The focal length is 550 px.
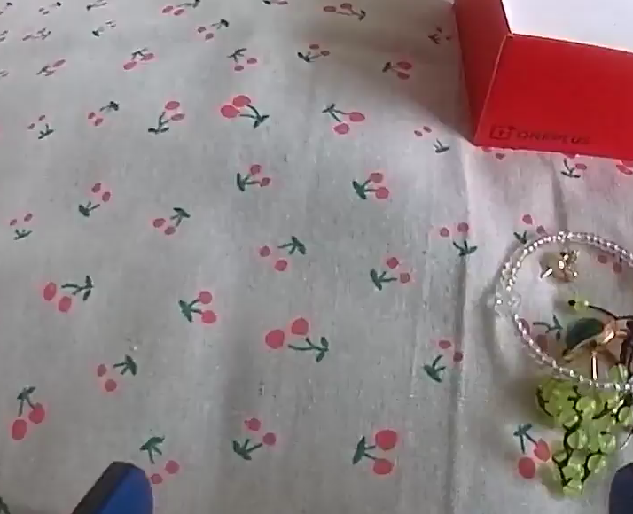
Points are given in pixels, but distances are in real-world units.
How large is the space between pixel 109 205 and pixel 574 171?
0.565 ft

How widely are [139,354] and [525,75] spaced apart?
152mm

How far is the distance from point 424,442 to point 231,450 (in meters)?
0.05

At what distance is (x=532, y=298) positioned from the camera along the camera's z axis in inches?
6.52

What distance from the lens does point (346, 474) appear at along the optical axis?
139 millimetres

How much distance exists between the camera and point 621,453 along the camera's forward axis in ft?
0.46

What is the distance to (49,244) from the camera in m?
0.18

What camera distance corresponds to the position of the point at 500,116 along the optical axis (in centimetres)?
18.4

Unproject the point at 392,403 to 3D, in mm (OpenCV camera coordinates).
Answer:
(21, 41, 150)

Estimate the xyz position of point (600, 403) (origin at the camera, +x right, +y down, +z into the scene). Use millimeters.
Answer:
(83, 42, 140)

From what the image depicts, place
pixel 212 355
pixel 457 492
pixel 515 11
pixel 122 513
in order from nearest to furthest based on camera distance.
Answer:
pixel 122 513
pixel 457 492
pixel 212 355
pixel 515 11

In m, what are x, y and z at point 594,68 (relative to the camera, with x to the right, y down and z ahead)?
(0.089, -0.065, 0.156)

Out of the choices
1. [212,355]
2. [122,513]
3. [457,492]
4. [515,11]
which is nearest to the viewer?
[122,513]

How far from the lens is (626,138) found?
0.598 ft

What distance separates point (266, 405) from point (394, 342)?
42 millimetres

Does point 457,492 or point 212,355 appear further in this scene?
point 212,355

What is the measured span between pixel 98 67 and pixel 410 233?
15.5 cm

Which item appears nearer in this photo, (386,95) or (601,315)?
(601,315)

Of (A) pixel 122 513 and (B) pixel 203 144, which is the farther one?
(B) pixel 203 144

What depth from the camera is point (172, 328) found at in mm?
163

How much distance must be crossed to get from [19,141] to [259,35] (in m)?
0.11

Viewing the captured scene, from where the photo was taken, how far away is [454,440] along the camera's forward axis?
0.470 feet

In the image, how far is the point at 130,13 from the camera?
0.24m
